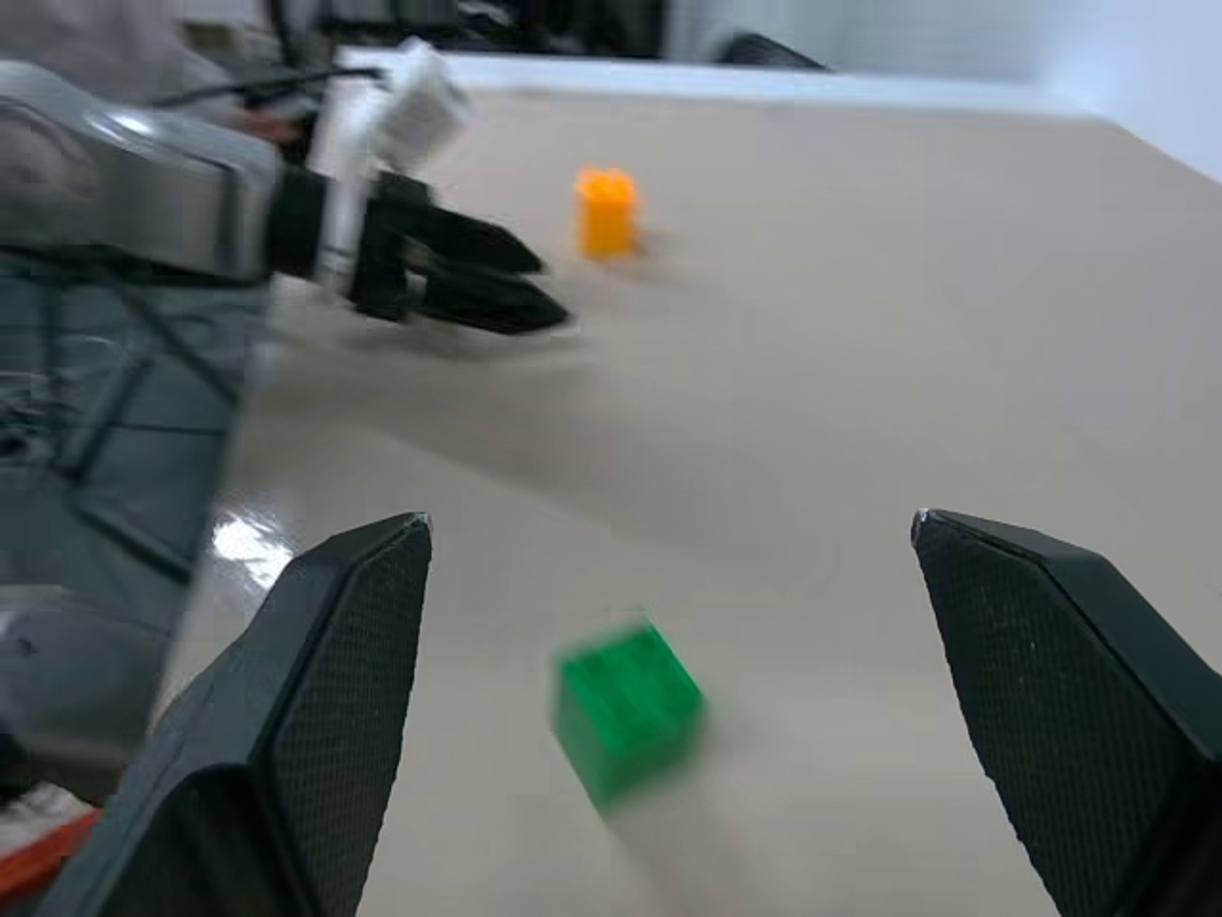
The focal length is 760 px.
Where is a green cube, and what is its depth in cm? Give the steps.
Position in the image: (631, 707)
Opposite edges: (559, 743), (685, 671)
Apparent span = sqrt((685 - 559)^2 + (743 - 671)^2) = 145 px
True span ≈ 4.2 cm
Distance = focal length * true span / apparent span = 760 * 4.2 / 145 = 22.0 cm
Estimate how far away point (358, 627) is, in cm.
7.3
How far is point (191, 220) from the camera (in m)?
0.321
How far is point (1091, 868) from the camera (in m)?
0.067
